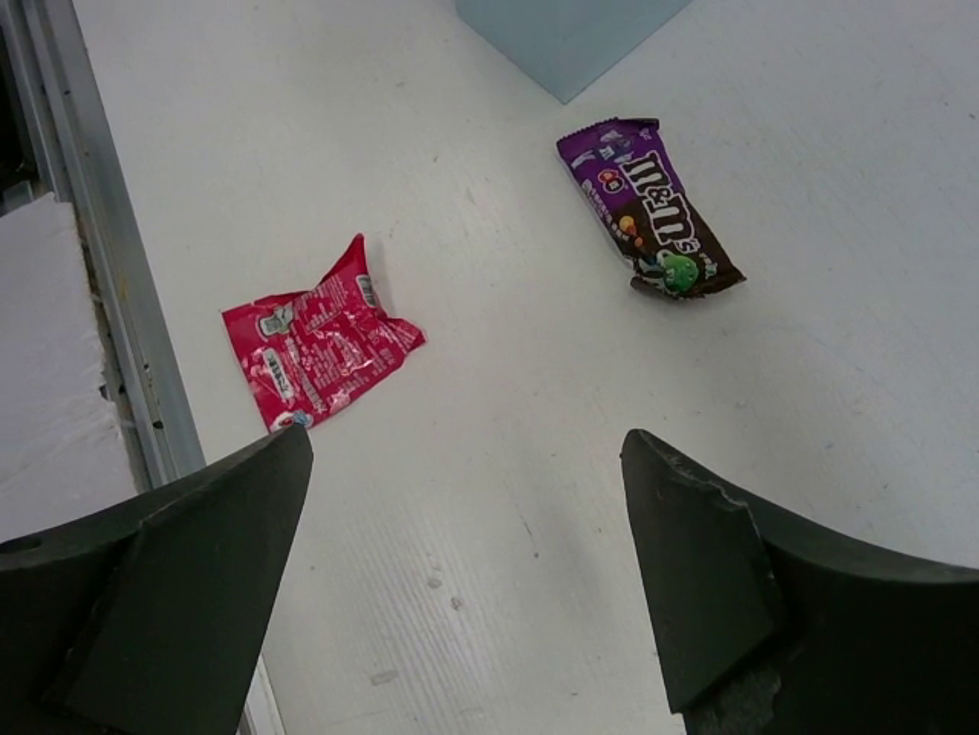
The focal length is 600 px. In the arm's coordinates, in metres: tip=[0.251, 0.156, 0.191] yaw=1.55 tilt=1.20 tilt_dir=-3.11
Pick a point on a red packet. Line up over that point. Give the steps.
Red packet: at (314, 348)
Spot straight below the gripper: (519, 510)
Error right in the picture ≈ -0.117 m
Error up in the picture ≈ 0.090 m
Picture right, in the arm's axes = (cos(yaw), sin(yaw)) = (cos(1.55), sin(1.55)) = (0.021, 1.000)
Picture up, in the arm's axes = (-sin(yaw), cos(yaw)) = (-1.000, 0.021)
Move = error right × picture right + error up × picture up = -0.117 × (0.021, 1.000) + 0.090 × (-1.000, 0.021) = (-0.092, -0.115) m
Goal = tip + move = (0.251, 0.156) + (-0.092, -0.115) = (0.159, 0.041) m
Distance to move = √((-0.092)² + (-0.115)²) = 0.147 m
Lined up already (within 0.02 m)? 0.147 ≥ 0.02, so no
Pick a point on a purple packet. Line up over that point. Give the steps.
Purple packet: at (620, 164)
Spot straight below the gripper: (519, 510)
Error right in the picture ≈ 0.061 m
Error up in the picture ≈ 0.193 m
Picture right, in the arm's axes = (cos(yaw), sin(yaw)) = (cos(1.55), sin(1.55)) = (0.021, 1.000)
Picture up, in the arm's axes = (-sin(yaw), cos(yaw)) = (-1.000, 0.021)
Move = error right × picture right + error up × picture up = 0.061 × (0.021, 1.000) + 0.193 × (-1.000, 0.021) = (-0.192, 0.065) m
Goal = tip + move = (0.251, 0.156) + (-0.192, 0.065) = (0.059, 0.221) m
Distance to move = √((-0.192)² + 0.065²) = 0.203 m
Lined up already (within 0.02 m)? 0.203 ≥ 0.02, so no
